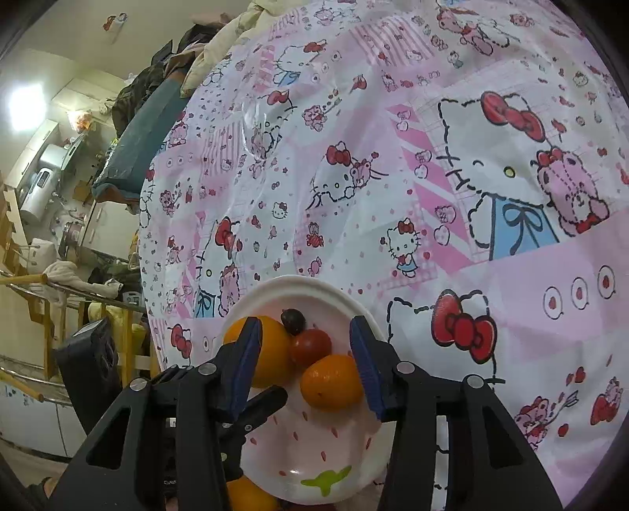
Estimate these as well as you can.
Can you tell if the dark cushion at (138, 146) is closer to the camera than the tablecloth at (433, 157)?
no

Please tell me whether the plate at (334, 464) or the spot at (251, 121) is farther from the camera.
spot at (251, 121)

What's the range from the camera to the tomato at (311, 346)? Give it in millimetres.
165

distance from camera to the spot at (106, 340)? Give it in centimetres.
13.7

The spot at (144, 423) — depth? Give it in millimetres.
49

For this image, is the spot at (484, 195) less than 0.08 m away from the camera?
no

